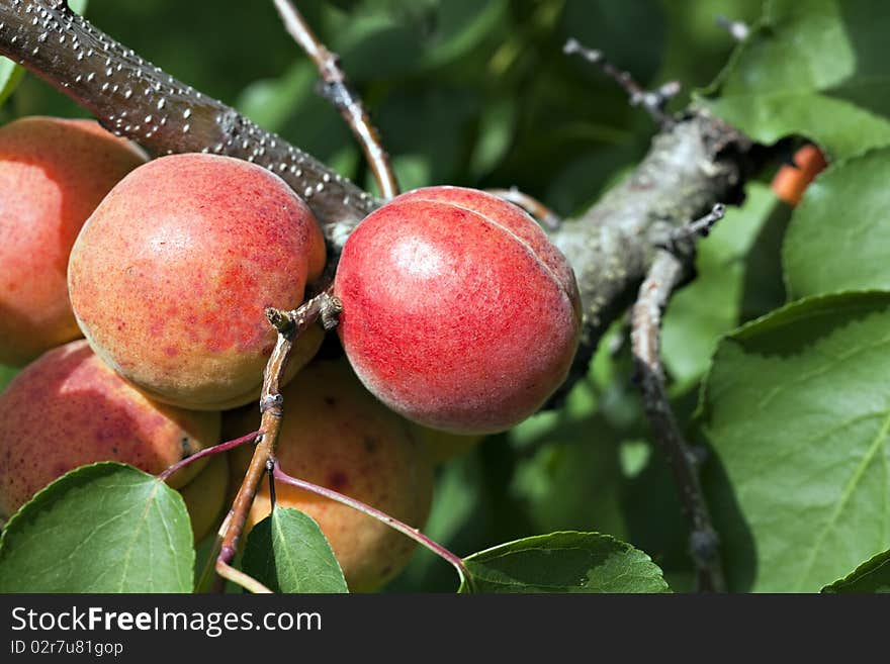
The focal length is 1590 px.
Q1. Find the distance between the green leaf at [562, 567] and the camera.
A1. Approx. 298 millimeters

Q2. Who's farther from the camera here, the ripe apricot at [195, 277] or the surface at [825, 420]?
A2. The surface at [825, 420]

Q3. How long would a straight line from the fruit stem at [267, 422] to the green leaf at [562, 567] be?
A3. Approx. 62 millimeters

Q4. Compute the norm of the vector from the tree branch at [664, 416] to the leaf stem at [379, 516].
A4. Approx. 88 millimeters

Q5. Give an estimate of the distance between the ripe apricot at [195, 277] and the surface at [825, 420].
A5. Approx. 148 millimeters

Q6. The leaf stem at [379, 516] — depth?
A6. Approx. 290 millimeters

